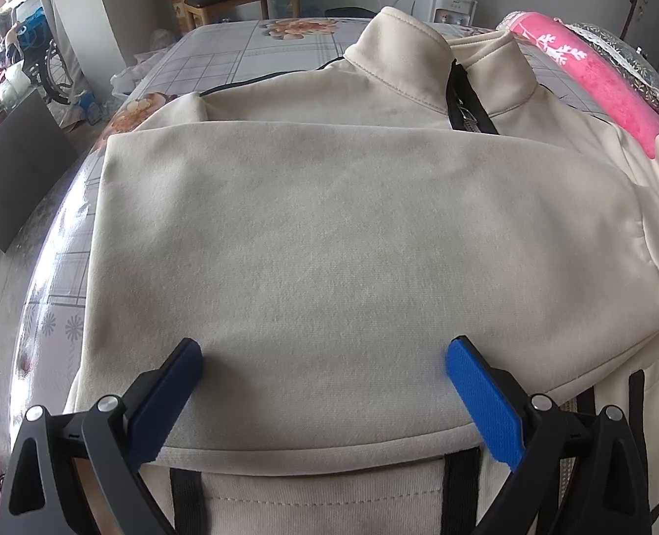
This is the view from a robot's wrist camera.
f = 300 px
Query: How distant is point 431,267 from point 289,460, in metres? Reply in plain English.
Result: The segment joining point 289,460 and point 431,267 has a length of 0.094m.
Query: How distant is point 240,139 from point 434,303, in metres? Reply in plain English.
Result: The segment joining point 434,303 and point 240,139 has a length of 0.132m.
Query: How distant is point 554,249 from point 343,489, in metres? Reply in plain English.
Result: The segment joining point 343,489 and point 554,249 has a length of 0.151m.
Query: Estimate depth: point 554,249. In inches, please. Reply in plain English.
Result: Point 554,249 is at a depth of 5.0in.
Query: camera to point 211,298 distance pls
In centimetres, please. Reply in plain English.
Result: From the lens, point 211,298 is about 11.3cm away.
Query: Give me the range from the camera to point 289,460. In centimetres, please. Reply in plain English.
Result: The distance from the camera to point 289,460 is 9.0cm.
